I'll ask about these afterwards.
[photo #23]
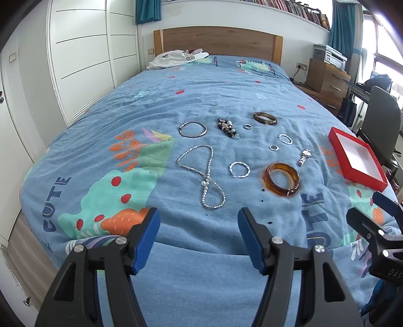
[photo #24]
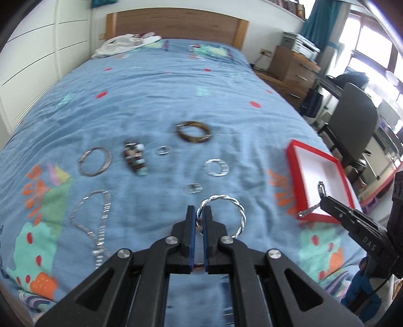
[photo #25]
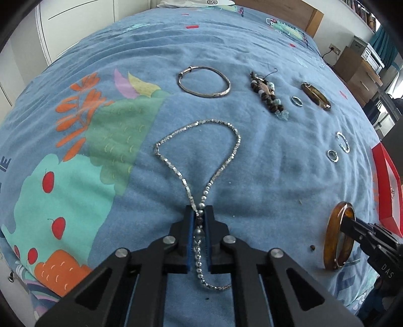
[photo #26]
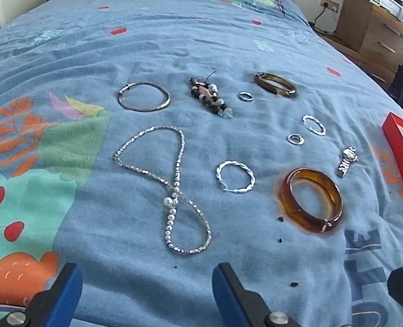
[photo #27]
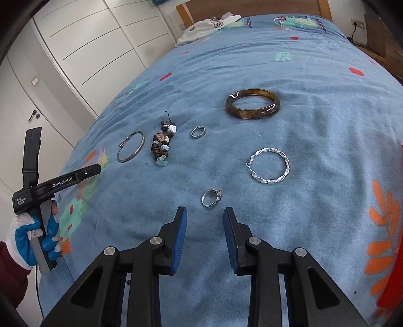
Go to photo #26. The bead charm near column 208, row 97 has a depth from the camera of 346 millimeters.
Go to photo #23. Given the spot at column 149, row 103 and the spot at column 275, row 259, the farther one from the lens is the spot at column 149, row 103.
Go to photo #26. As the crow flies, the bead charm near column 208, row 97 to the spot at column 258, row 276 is 239 millimeters.
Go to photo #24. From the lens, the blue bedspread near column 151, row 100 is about 396 millimeters away.
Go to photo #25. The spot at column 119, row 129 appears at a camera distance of 133 millimeters.
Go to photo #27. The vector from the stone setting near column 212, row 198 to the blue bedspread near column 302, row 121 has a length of 133 millimeters.
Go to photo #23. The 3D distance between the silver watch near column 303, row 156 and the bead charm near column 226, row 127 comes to 208 millimeters.
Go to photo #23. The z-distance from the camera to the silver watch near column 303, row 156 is 306 millimeters.
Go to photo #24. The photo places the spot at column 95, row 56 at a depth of 815 millimeters.
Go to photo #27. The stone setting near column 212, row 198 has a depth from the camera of 145 millimeters.
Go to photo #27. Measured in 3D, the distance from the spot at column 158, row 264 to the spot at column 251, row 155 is 128 millimeters.
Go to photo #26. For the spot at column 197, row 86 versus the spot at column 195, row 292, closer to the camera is the spot at column 195, row 292.
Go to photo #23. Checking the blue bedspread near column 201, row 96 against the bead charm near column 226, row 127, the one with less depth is the bead charm.
